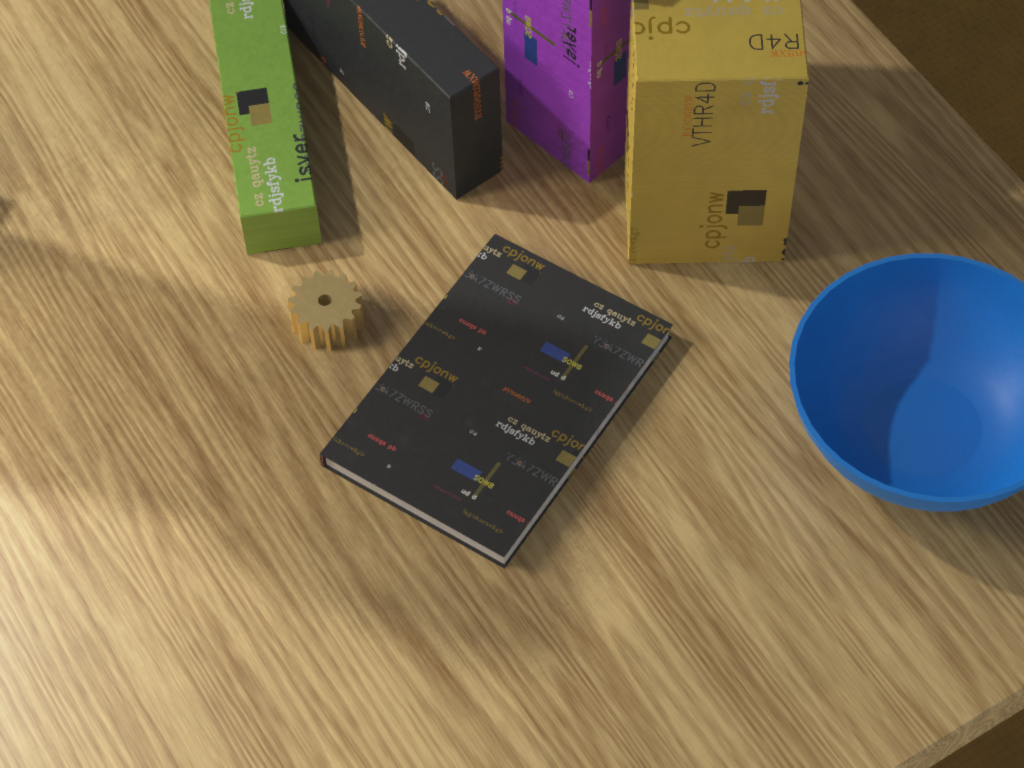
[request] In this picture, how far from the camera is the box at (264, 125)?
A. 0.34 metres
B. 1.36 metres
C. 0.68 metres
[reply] B
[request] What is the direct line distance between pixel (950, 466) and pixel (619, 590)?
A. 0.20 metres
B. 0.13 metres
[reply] A
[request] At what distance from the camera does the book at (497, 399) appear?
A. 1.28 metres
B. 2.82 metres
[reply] A
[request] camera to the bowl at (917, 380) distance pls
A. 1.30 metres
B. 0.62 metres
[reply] A
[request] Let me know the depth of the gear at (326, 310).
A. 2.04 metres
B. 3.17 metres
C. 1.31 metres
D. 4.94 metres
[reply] C
